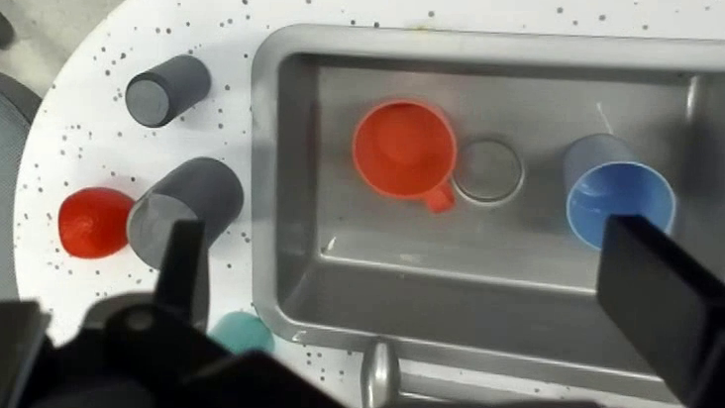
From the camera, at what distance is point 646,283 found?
0.153 metres

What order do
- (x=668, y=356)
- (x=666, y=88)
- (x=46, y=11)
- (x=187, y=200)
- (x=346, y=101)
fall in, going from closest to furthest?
(x=668, y=356) → (x=187, y=200) → (x=666, y=88) → (x=346, y=101) → (x=46, y=11)

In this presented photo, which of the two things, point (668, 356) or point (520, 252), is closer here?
point (668, 356)

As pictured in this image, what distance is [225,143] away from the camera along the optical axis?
0.403 m

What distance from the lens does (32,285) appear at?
1.521 ft

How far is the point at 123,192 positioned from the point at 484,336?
0.749ft

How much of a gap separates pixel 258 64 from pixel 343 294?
0.530 feet

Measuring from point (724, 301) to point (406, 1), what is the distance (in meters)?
0.258

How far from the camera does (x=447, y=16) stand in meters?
0.360

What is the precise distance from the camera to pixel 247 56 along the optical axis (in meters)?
0.385

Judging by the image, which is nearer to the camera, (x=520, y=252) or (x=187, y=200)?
(x=187, y=200)

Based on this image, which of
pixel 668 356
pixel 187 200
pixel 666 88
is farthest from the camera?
pixel 666 88

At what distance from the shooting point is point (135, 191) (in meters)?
0.425

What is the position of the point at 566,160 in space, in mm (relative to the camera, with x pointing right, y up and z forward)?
(116, 25, 432)

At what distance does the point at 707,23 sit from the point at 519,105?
11.8 cm

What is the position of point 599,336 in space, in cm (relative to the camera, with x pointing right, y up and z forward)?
(13.3, -7.4, 43.4)

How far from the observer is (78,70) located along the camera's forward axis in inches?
16.10

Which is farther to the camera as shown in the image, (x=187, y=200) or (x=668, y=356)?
(x=187, y=200)

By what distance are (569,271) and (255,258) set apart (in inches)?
7.65

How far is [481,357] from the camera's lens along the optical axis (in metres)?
0.419

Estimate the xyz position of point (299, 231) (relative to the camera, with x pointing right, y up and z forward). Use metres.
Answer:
(-0.040, -0.017, 0.455)

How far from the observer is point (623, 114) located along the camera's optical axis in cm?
43.0

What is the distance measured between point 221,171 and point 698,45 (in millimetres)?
243
